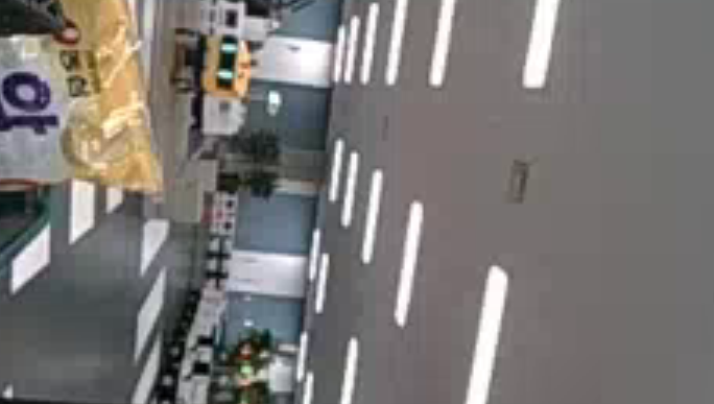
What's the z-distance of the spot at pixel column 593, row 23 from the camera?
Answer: 11.8 feet
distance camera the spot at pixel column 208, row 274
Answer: 43.3 feet
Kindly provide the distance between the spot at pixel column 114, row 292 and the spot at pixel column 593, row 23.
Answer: 13.1 feet
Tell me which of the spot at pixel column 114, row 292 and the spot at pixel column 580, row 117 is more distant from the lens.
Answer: the spot at pixel column 114, row 292
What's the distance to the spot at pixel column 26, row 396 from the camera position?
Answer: 11.0 feet
